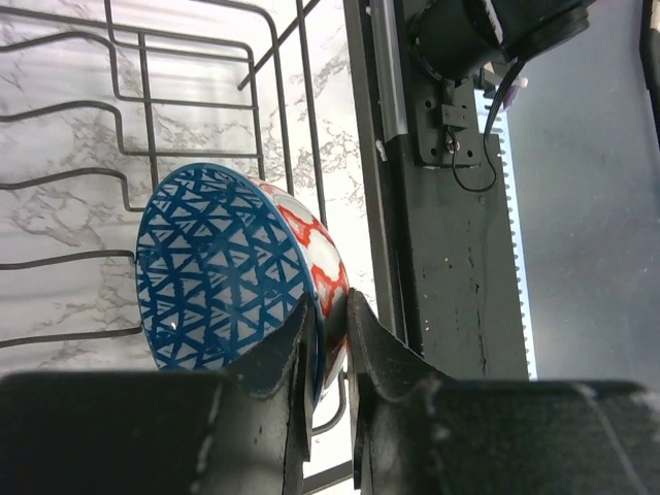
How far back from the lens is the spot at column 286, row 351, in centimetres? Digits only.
8.9
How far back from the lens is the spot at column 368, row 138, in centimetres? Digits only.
32.3
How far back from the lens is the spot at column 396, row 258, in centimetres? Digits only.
32.3
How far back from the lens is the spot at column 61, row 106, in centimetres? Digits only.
22.3
